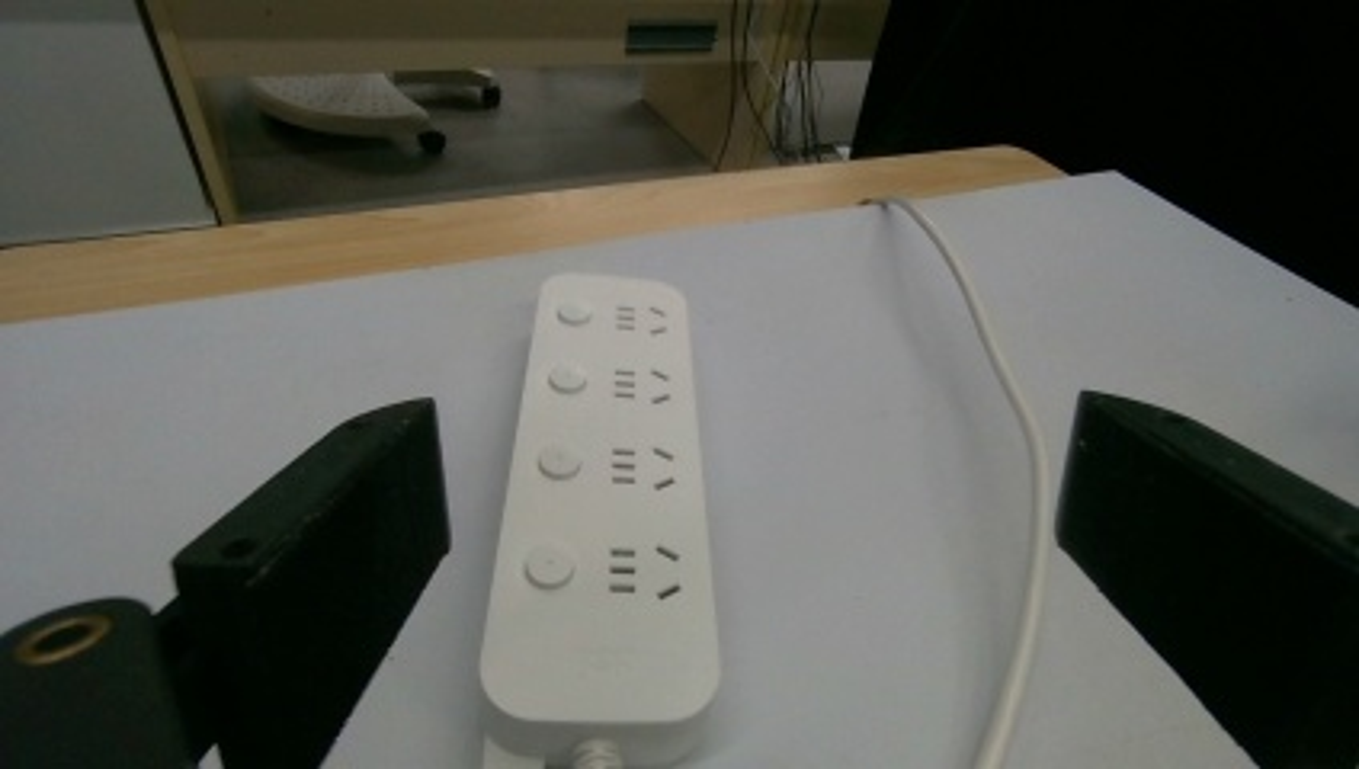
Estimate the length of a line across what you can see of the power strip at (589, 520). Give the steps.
Actual span ≈ 6.6 cm
Endpoints: (504, 520), (706, 520)
Span in the image = 706 − 504 = 202 px
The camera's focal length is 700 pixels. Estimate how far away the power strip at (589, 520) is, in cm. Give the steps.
Distance = focal length × actual span ÷ span in the image = 700 × 6.6 ÷ 202 = 22.9 cm
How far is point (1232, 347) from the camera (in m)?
0.430
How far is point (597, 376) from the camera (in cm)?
27.8
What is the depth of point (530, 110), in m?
2.010
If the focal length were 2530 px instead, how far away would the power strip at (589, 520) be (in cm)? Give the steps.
Distance = focal length × actual span ÷ span in the image = 2530 × 6.6 ÷ 202 = 82.7 cm
